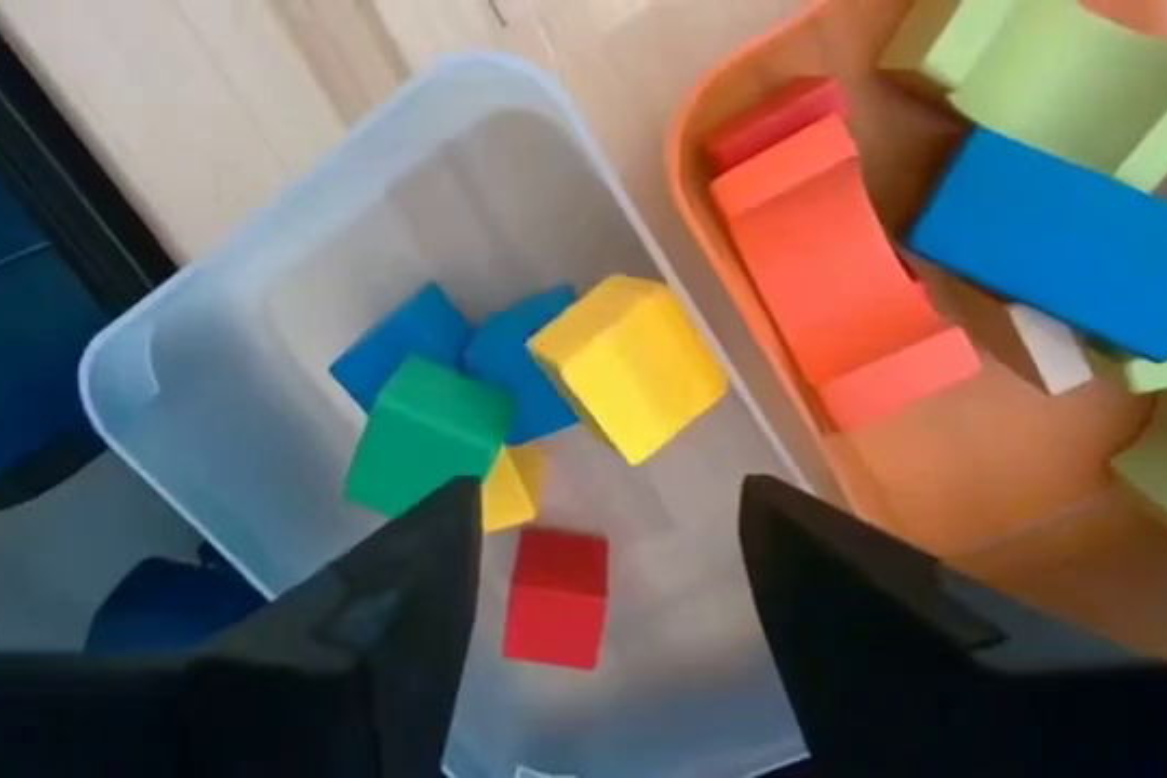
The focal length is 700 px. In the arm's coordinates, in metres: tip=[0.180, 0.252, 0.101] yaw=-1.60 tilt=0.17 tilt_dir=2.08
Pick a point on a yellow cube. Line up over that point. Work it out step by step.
Yellow cube: pixel (627, 370)
Spot straight below the gripper: (638, 386)
Gap right in the image ~ -0.003 m
Gap up in the image ~ 0.003 m
Image right, in the arm's axes = (cos(yaw), sin(yaw)) = (cos(-1.60), sin(-1.60)) = (-0.029, -1.000)
Image up, in the arm's axes = (-sin(yaw), cos(yaw)) = (1.000, -0.029)
Move = gap right * image right + gap up * image up = -0.003 * (-0.029, -1.000) + 0.003 * (1.000, -0.029) = (0.003, 0.003) m
Target = tip + move = (0.180, 0.252) + (0.003, 0.003) = (0.183, 0.255) m
Distance to move = sqrt(0.003**2 + 0.003**2) = 0.004 m
Lined up before moving (within 0.02 m)? 0.004 < 0.02, so yes
